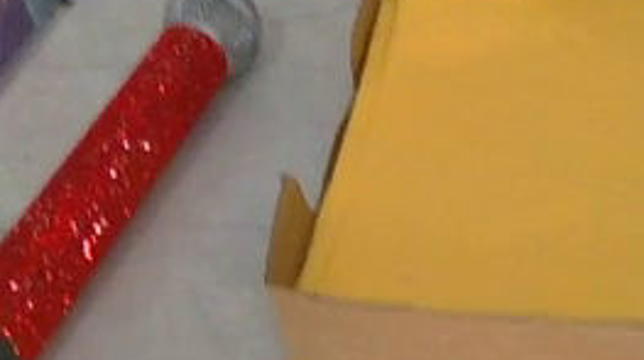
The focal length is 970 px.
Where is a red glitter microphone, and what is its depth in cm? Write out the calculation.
Position in the image: (101, 204)
Edge pixels: (71, 153), (141, 203)
Size in the image = √((141 − 71)² + (203 − 153)²) = 86 px
True size ≈ 3.6 cm
Distance = focal length × true size ÷ size in the image = 970 × 3.6 ÷ 86 = 40.6 cm
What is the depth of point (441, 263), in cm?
33.4
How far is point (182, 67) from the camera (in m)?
0.45
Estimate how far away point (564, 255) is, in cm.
32.4
